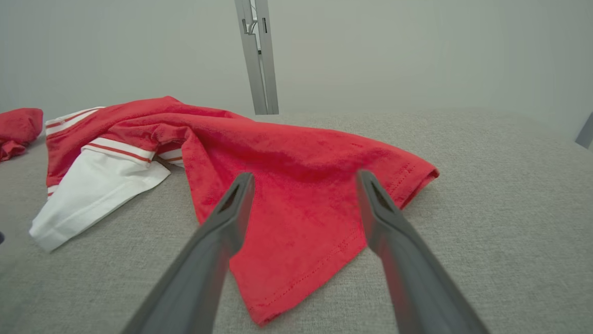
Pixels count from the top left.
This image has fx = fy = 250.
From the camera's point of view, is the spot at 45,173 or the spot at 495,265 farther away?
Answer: The spot at 45,173
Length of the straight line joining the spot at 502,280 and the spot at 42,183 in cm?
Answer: 50.1 cm
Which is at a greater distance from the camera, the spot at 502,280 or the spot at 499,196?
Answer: The spot at 499,196
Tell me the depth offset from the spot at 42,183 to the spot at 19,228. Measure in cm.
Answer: -6.3 cm
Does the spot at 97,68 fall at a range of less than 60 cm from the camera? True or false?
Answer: False
